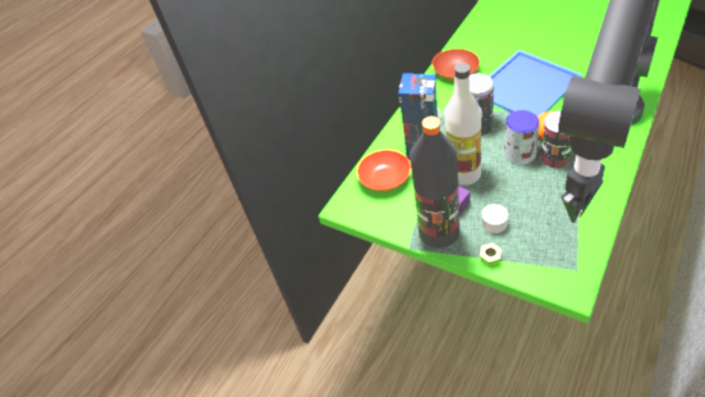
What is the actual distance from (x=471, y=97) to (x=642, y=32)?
1.193ft

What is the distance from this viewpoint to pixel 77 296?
2257mm

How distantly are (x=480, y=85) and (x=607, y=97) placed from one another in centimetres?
51.4

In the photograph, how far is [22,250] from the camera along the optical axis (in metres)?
2.451

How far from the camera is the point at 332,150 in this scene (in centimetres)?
171.1

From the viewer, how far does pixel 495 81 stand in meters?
1.513

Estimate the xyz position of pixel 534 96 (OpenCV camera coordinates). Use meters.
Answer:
(0.468, -0.262, 1.451)

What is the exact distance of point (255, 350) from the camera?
199.4cm

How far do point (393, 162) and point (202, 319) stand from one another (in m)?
1.081

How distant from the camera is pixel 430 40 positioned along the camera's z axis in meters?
2.086

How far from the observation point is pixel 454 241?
3.945 ft

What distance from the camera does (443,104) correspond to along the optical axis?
1.489 meters

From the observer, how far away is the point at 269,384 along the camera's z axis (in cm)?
190.7

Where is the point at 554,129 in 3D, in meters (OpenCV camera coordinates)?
(0.432, -0.146, 1.203)

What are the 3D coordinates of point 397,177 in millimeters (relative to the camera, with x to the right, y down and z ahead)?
(104, -49, 1343)
